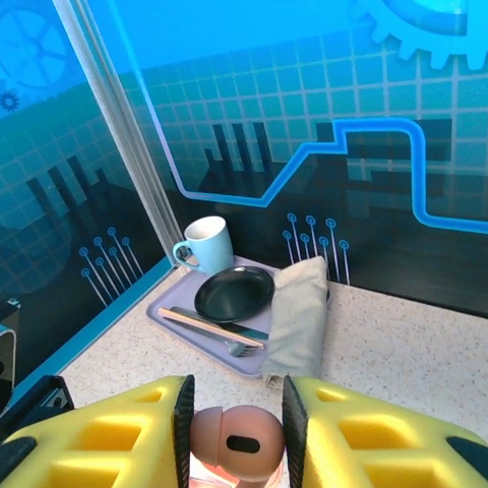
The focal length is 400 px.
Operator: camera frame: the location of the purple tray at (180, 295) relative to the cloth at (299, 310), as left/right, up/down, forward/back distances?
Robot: 211 millimetres left; 6 millimetres up; 157 millimetres forward
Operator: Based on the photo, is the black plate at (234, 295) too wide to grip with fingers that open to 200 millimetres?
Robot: no
